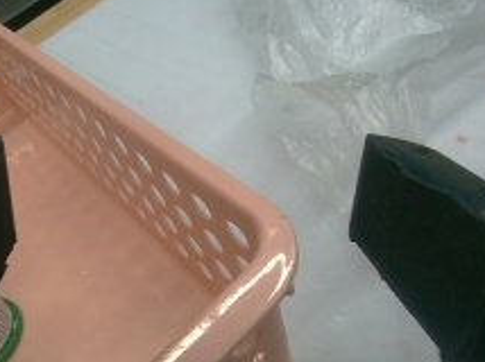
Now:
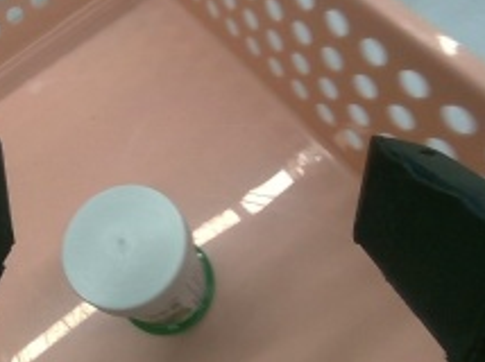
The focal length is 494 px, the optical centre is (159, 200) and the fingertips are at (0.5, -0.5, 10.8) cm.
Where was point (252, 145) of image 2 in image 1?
[80, 233]
